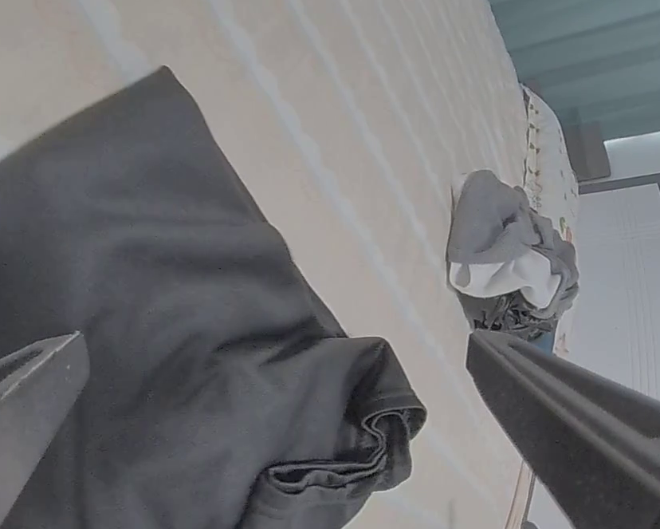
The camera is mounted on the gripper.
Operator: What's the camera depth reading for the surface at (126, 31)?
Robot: 0.154 m from the camera.
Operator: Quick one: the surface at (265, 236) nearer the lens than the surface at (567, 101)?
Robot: Yes
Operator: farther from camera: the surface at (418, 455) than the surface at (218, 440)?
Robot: Yes
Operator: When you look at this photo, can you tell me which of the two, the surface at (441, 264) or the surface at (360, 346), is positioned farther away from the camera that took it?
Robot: Probably the surface at (441, 264).
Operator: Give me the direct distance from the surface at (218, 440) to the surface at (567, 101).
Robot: approx 1.883 m
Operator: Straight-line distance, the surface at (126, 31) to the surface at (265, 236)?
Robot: Somewhere around 0.123 m.
